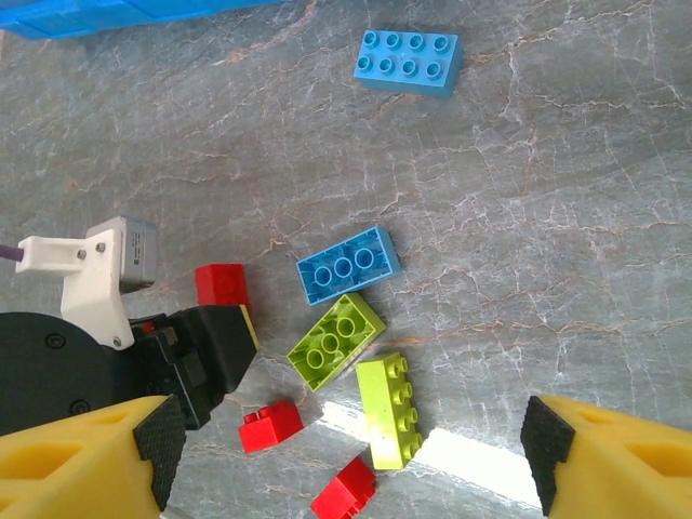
<question>If this photo were turned upside down, would the red lego at (275,422) show up to the right or left of the blue lego at (397,62)?</question>
<answer>Right</answer>
<question>A cursor meant for the red lego at (275,422) was placed on the blue lego at (397,62) by mistake. Which direction, as seen in this photo, corrects it: left or right?</question>
<answer>Left</answer>
